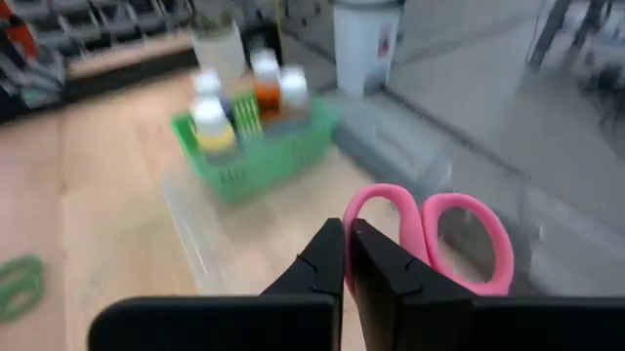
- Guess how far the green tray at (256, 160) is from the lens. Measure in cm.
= 29.4
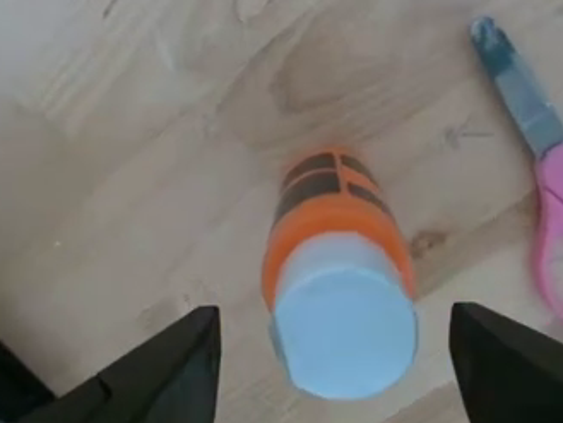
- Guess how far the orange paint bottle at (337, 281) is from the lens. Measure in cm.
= 10.1
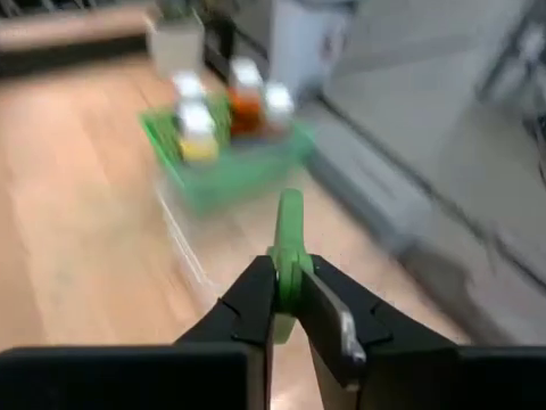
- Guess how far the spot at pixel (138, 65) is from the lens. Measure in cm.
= 54.0
